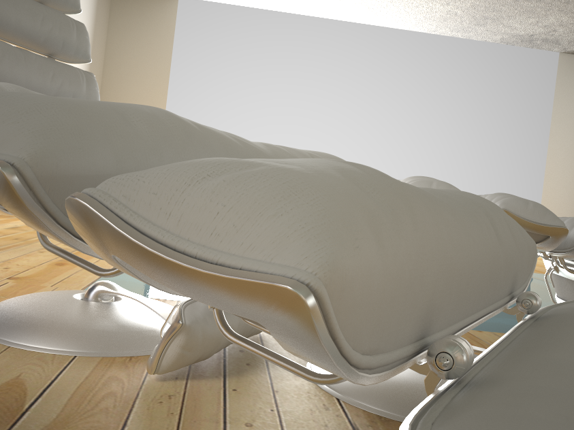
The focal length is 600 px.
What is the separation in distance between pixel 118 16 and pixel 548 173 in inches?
211

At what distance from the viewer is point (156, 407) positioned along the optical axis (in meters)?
1.00

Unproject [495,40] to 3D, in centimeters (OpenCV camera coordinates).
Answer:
(244, -205, 705)

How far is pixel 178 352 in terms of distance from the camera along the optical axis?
111 cm

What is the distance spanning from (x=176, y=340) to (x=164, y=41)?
6.17 metres

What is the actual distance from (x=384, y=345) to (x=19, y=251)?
2.57 meters

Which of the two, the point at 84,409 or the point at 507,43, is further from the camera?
the point at 507,43

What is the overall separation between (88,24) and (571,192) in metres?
5.81

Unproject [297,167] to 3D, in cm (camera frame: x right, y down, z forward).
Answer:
(0, -2, 28)

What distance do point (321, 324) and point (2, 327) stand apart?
4.14 ft

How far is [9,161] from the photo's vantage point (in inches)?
10.9

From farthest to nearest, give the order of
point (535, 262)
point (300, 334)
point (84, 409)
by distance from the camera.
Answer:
point (84, 409) > point (535, 262) > point (300, 334)

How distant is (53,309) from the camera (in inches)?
53.4

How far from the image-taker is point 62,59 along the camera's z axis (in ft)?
5.77

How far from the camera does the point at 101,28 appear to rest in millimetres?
6417

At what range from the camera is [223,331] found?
13.2 inches

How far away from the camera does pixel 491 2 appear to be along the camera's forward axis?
228 inches

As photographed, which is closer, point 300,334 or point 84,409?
point 300,334

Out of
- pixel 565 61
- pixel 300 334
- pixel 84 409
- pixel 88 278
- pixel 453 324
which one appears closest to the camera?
pixel 300 334

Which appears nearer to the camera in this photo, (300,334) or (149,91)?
(300,334)

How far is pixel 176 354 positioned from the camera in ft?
3.66

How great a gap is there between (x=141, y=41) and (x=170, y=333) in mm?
6200

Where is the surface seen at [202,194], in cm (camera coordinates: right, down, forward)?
(-3, -1, 24)
